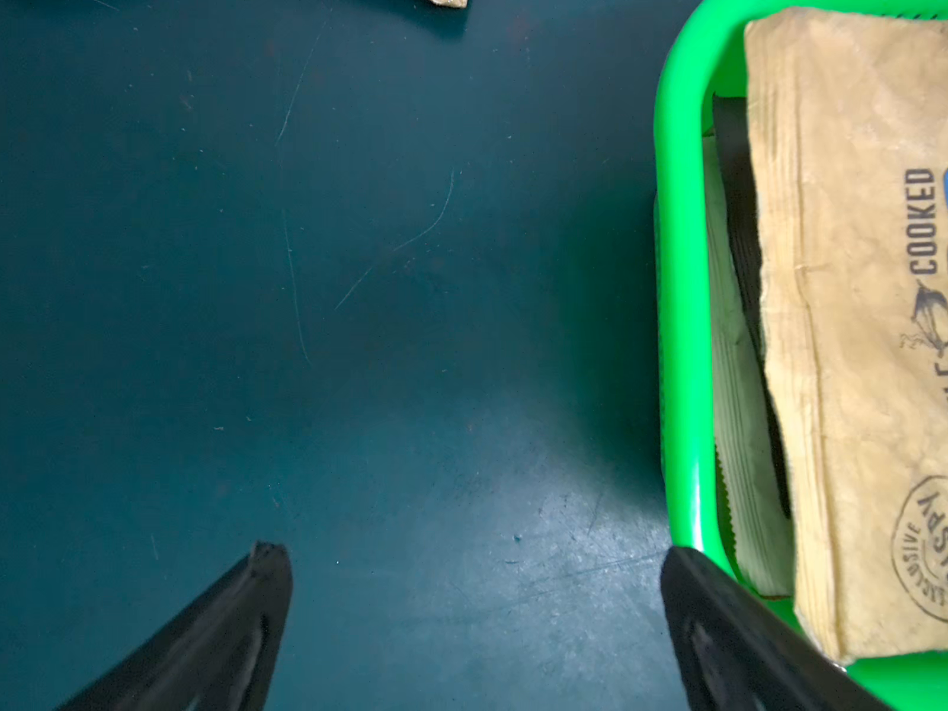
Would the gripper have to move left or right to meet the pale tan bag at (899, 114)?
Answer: right
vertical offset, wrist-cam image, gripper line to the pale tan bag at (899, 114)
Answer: up 3.7 inches
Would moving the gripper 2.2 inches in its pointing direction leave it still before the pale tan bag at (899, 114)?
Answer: yes
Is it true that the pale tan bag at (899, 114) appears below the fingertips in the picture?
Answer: no
